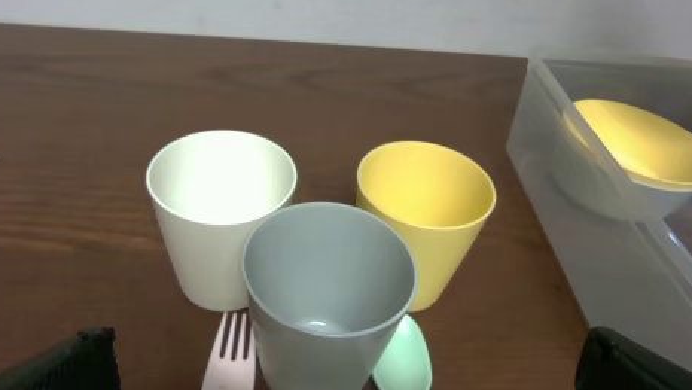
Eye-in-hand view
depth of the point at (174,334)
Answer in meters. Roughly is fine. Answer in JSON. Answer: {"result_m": 0.27}
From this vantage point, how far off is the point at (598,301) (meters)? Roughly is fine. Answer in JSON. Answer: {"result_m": 0.30}
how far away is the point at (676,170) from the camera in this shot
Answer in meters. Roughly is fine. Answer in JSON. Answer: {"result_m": 0.38}
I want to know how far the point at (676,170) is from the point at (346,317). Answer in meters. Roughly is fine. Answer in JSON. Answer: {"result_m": 0.30}
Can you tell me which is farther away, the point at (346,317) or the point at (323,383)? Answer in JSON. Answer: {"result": "point at (346,317)"}
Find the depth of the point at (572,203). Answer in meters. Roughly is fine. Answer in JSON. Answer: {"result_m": 0.33}
